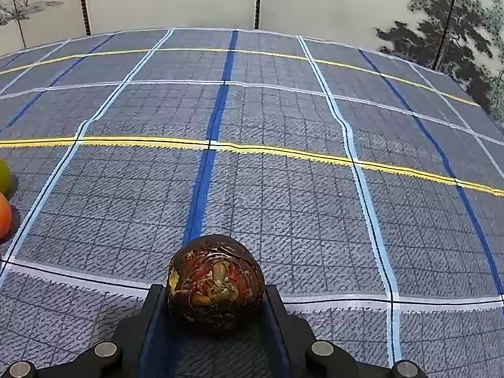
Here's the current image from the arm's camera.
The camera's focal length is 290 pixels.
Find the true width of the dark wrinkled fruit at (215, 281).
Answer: About 4 centimetres, judging by the image.
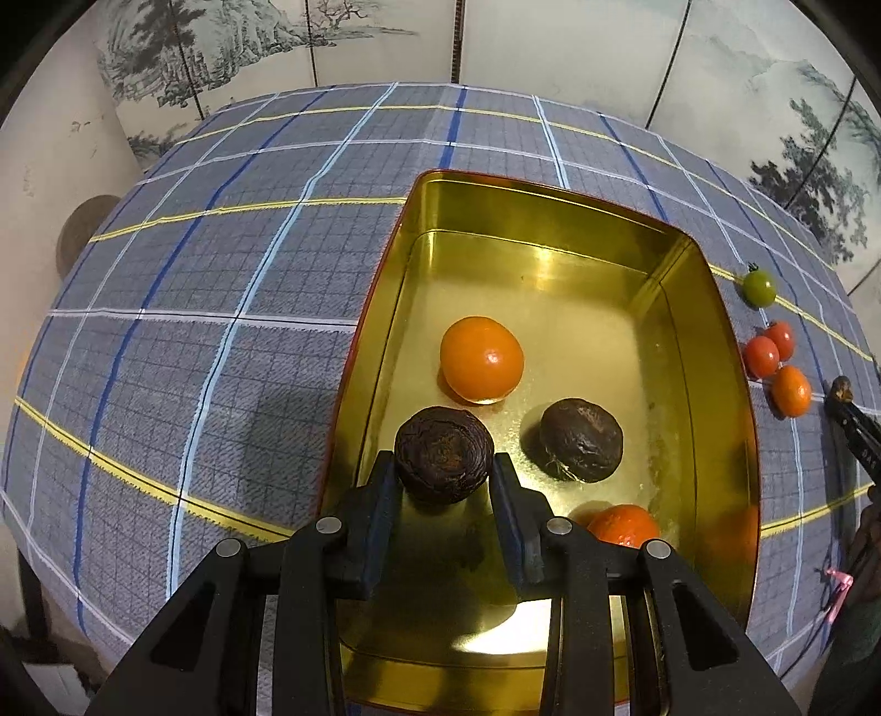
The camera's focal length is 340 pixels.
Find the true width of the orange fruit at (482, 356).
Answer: About 4 centimetres, judging by the image.
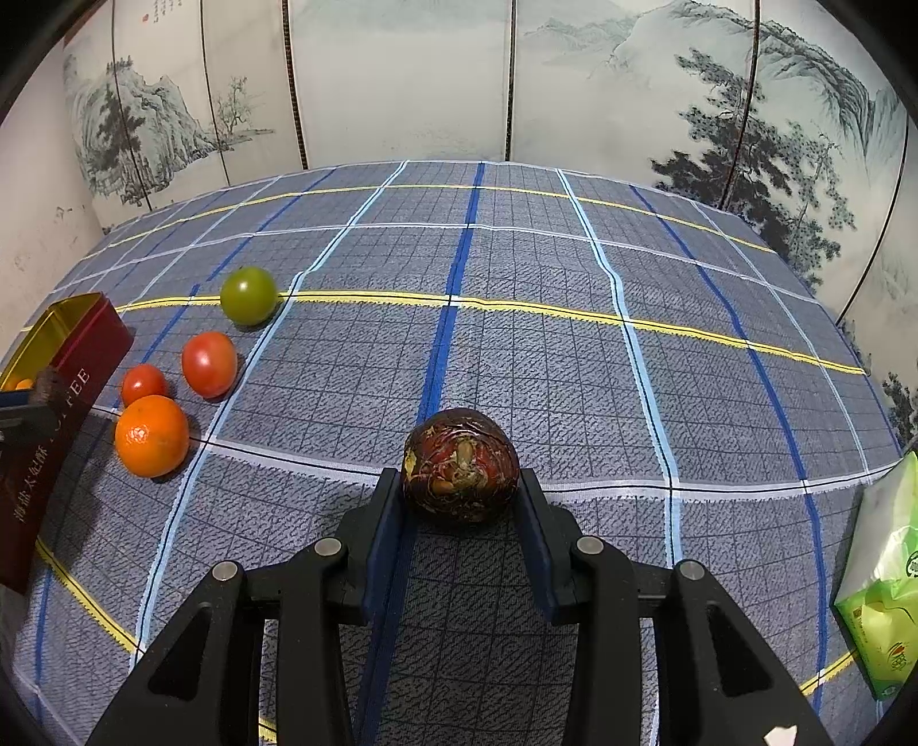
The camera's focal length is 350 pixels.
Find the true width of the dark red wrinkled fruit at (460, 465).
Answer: About 4 centimetres, judging by the image.
